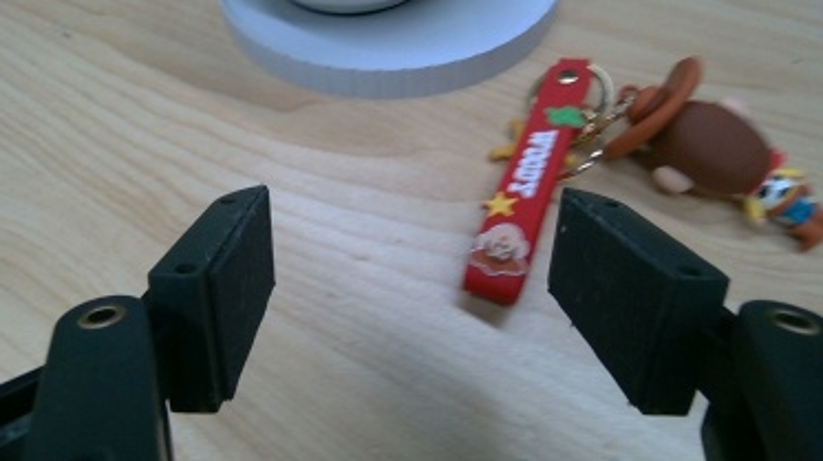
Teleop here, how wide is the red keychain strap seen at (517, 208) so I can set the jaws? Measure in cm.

About 1.5 centimeters

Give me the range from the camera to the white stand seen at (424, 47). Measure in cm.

About 19.6 centimeters

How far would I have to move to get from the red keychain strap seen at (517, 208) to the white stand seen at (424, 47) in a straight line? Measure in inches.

About 3.3 inches

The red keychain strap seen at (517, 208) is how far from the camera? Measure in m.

About 0.150 meters

